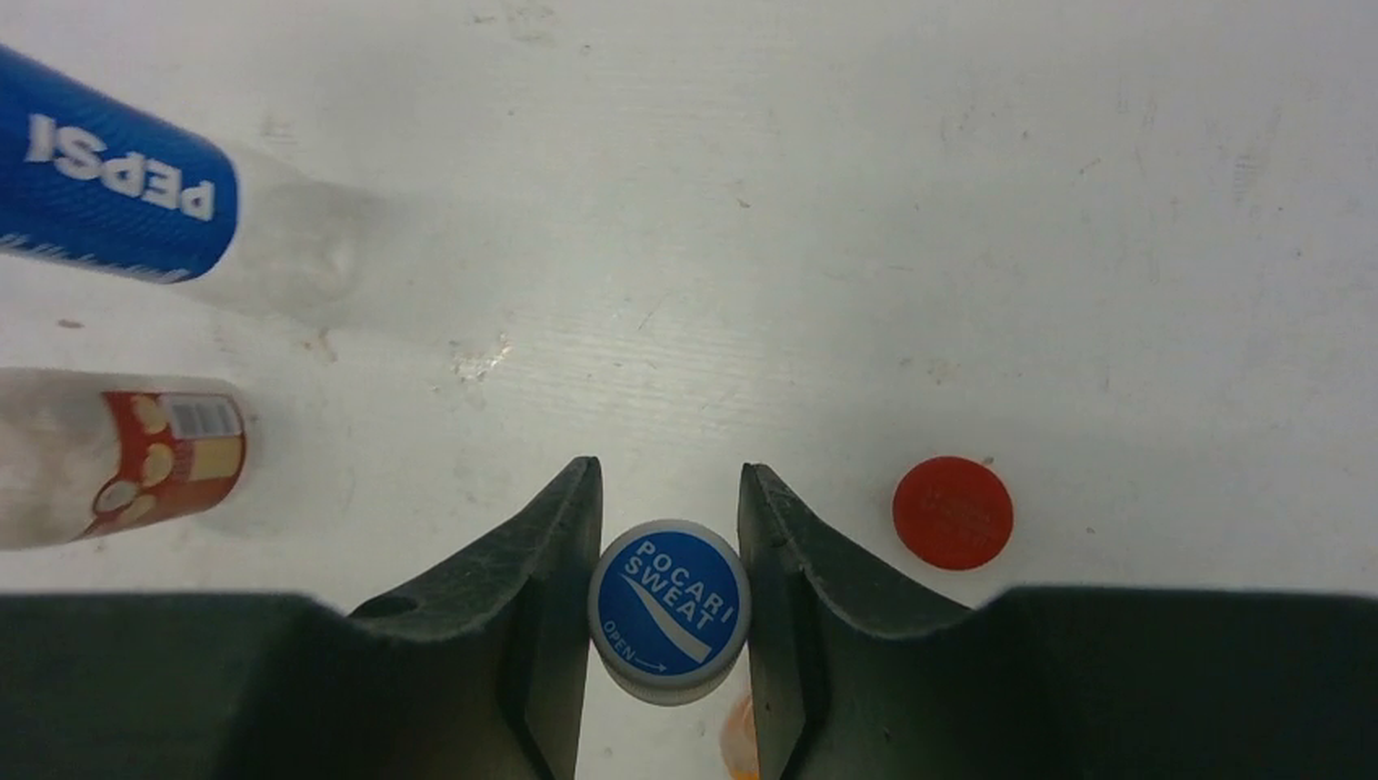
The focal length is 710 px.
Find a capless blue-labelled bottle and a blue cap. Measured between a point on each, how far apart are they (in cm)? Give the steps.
Capless blue-labelled bottle: pixel (150, 203), depth ≈ 20.0 cm
Blue cap: pixel (667, 592), depth ≈ 11.9 cm
Difference in the image plane ≈ 17.4 cm
Depth difference = 20.0 − 11.9 = 8.1 cm
Distance = √(difference in the image plane² + depth difference²) = √(17.4² + 8.1²) = 19.2 cm
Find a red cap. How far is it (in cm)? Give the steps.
Position in the image: (954, 507)
Opposite edges: (894, 513), (1011, 513)
Size in pixels = 1011 − 894 = 117 px
Real size ≈ 4.0 cm
Distance = focal length × real size / size in pixels = 710 × 4.0 / 117 = 24.3 cm
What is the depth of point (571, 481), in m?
0.131
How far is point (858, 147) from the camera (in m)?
0.269
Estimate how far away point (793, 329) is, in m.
0.269
